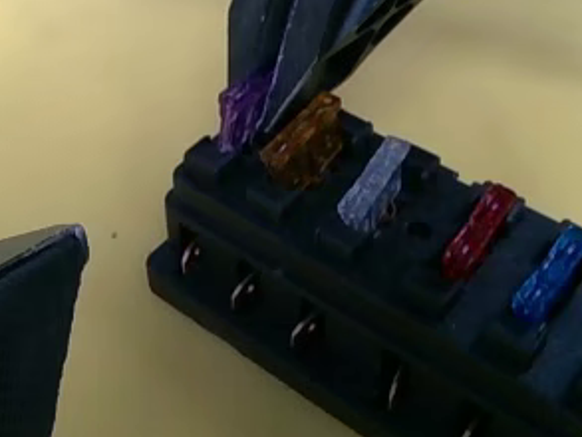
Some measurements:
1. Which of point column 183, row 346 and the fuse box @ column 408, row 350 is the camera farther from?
point column 183, row 346
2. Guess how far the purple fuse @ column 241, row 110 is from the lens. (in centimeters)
approximately 14.2 centimeters
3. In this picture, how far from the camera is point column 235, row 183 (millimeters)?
approximately 142 millimeters
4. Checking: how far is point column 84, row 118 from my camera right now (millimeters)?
approximately 192 millimeters
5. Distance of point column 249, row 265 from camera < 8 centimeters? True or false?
false
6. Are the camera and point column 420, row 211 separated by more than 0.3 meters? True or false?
false
